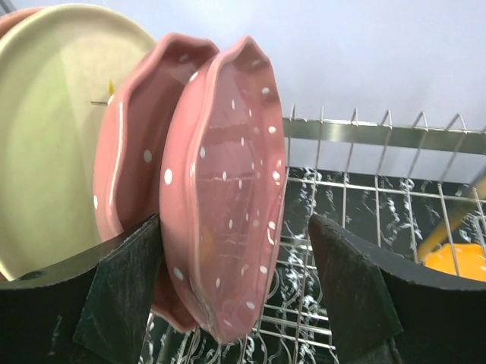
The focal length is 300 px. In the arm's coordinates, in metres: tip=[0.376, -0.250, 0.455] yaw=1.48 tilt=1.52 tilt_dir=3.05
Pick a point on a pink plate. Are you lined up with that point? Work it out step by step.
Pink plate: pixel (223, 170)
Spot straight below the gripper: (252, 283)
Gap right in the picture ≈ -0.009 m
Gap up in the picture ≈ 0.033 m
Picture right, in the arm's axes = (cos(yaw), sin(yaw)) = (cos(1.48), sin(1.48)) = (0.091, 0.996)
Picture up, in the arm's axes = (-sin(yaw), cos(yaw)) = (-0.996, 0.091)
Move = gap right * picture right + gap up * picture up = -0.009 * (0.091, 0.996) + 0.033 * (-0.996, 0.091) = (-0.034, -0.006) m
Goal = tip + move = (0.376, -0.250) + (-0.034, -0.006) = (0.342, -0.256) m
Length of the move = sqrt((-0.034)^2 + (-0.006)^2) = 0.035 m
Lined up (within 0.02 m)? 0.035 >= 0.02, so no
